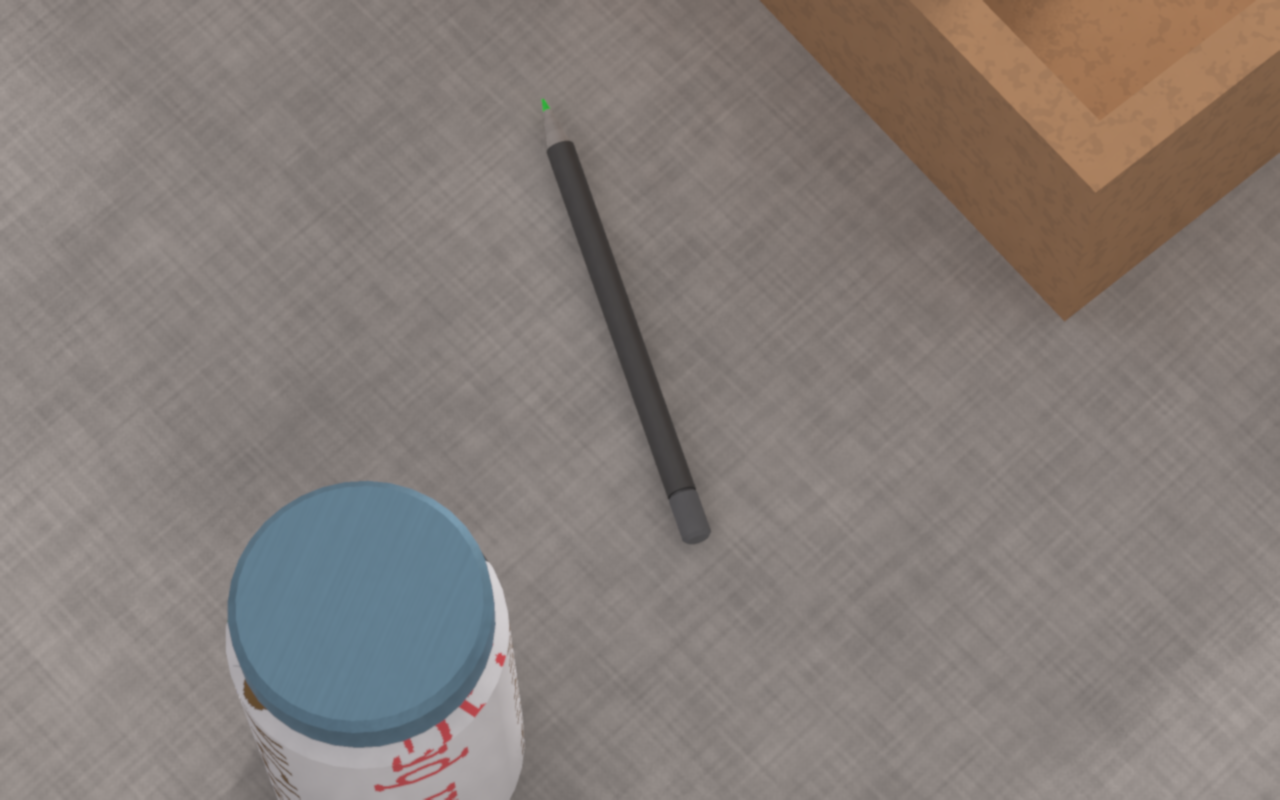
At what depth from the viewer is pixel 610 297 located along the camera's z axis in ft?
2.965

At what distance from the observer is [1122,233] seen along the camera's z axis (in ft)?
2.892

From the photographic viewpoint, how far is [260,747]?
0.809 m

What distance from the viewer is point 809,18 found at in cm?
92.2

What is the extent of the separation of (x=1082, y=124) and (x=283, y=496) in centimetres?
21.6

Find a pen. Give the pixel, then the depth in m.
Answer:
(625,333), 0.900 m

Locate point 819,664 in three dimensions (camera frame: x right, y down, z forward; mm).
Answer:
(43, 64, 874)

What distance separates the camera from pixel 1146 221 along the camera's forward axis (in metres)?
0.888

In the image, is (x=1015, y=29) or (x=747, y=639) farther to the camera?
(x=1015, y=29)

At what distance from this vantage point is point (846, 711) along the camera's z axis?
2.853ft

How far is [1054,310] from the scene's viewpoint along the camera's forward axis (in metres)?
0.909

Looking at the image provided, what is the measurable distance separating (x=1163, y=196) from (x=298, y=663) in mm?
256

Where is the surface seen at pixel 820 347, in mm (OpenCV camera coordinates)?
(45, -13, 906)

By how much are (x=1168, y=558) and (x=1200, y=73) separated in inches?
4.75

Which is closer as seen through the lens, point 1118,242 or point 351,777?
point 351,777

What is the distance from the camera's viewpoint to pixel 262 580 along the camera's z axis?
76.9 cm

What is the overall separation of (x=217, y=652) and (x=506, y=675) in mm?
113

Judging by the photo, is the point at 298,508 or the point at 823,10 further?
the point at 823,10
